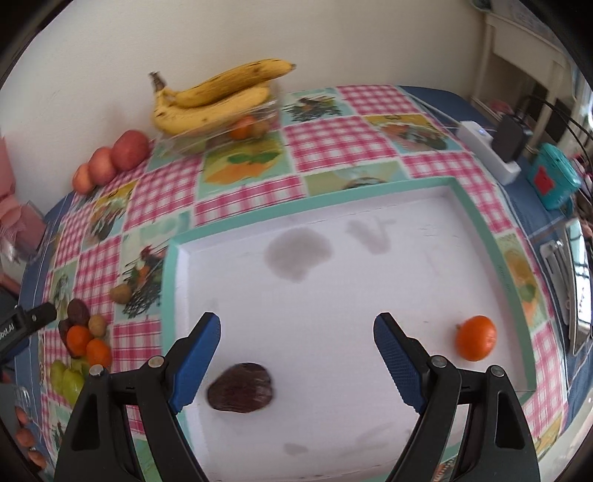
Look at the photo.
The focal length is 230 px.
Q: How far from the camera would you say point (307, 92) is, in mm? Digits only.
A: 348
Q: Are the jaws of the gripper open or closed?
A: The jaws of the gripper are open.
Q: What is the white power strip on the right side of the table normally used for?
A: Supplying electricity to several devices
Q: If I'm looking through this camera, how far away is point (310, 174), in mm? Digits only.
A: 235
Q: Between point (140, 210) and the tray at (482, 230), which is further from where the shot was taken?
A: point (140, 210)
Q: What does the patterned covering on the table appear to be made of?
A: Fabric or plastic-coated cloth
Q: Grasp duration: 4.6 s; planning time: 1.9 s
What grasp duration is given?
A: The grasp duration given is 4.6 s.
Q: depth of point (324, 293)
Measure in mm. Digits only.
A: 180
